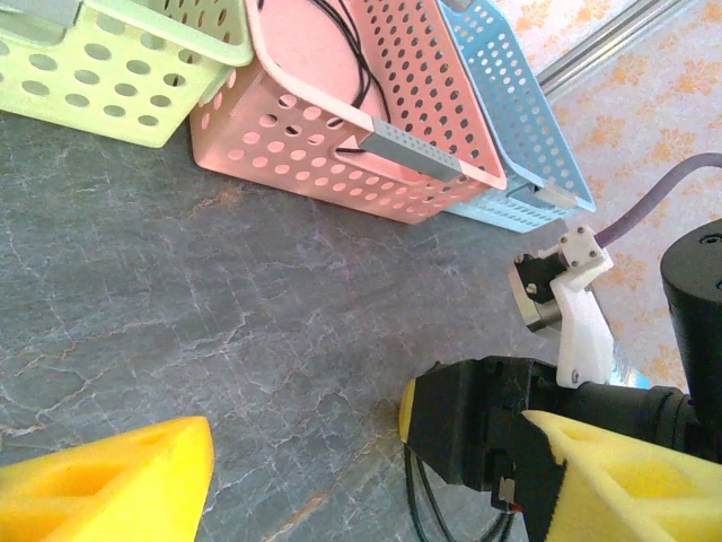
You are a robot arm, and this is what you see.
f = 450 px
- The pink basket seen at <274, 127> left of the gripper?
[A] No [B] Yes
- [B]
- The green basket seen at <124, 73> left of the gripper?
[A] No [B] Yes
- [B]
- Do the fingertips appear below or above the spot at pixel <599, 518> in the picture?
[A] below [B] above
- [B]
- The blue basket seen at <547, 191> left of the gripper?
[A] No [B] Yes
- [A]
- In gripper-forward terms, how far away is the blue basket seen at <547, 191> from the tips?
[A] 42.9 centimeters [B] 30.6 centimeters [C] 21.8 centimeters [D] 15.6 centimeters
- [B]
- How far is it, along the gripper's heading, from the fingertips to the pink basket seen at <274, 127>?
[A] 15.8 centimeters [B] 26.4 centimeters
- [A]
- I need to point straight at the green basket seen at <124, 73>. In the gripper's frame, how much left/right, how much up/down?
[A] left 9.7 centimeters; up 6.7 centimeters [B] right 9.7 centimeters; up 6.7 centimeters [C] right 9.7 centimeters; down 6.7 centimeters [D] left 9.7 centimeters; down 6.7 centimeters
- [A]
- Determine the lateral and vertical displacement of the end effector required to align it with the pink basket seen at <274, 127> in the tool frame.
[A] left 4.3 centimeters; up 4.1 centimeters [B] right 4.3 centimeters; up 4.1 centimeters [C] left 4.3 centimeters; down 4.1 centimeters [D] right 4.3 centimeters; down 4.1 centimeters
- [A]
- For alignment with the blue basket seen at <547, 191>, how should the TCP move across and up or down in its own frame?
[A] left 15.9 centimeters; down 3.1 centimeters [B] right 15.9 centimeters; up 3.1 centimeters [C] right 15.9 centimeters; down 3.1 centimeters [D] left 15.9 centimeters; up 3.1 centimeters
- [C]
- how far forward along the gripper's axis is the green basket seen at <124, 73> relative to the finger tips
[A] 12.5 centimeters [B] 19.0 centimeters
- [A]
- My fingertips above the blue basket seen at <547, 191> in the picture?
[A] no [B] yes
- [A]
